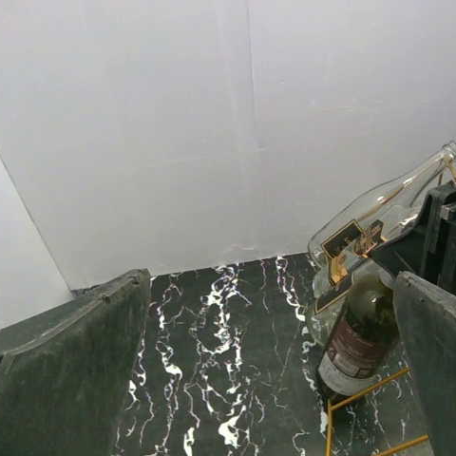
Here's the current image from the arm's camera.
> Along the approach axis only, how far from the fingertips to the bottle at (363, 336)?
11.0 cm
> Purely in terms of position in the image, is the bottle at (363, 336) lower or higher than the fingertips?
lower
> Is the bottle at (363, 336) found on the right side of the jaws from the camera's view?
yep
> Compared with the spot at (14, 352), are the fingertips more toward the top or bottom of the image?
top
